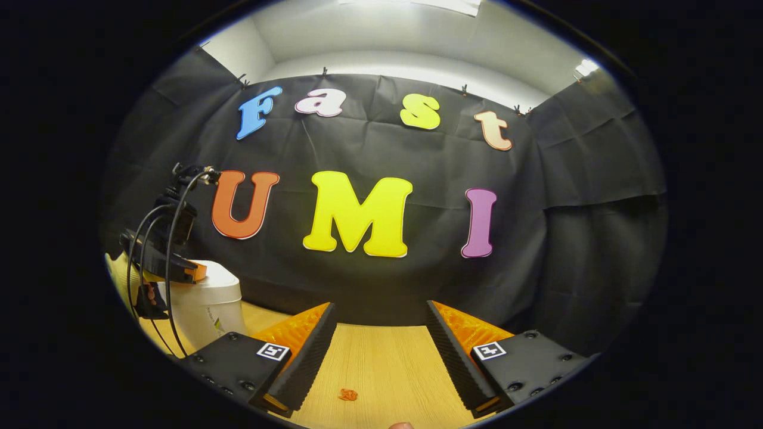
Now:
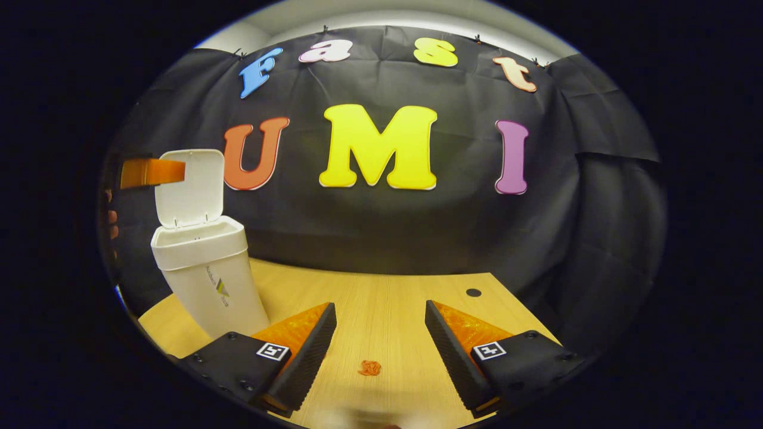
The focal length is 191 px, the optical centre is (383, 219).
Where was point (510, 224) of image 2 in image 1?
[476, 282]
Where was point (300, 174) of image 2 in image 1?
[286, 235]
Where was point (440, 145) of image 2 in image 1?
[413, 216]
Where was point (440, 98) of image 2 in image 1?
[418, 166]
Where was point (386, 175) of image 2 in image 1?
[363, 244]
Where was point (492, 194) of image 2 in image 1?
[459, 259]
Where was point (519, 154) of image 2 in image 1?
[486, 220]
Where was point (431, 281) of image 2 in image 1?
[401, 331]
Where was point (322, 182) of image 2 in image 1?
[305, 245]
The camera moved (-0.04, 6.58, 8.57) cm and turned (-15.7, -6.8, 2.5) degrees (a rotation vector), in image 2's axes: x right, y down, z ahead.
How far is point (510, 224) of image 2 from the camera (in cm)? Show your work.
Same point in image 1: (476, 282)
Lens distortion: too large to triangulate
Depth by eye ≈ 62.6 cm
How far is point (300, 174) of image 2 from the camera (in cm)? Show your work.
Same point in image 1: (286, 235)
Lens distortion: too large to triangulate
Depth by eye ≈ 58.4 cm
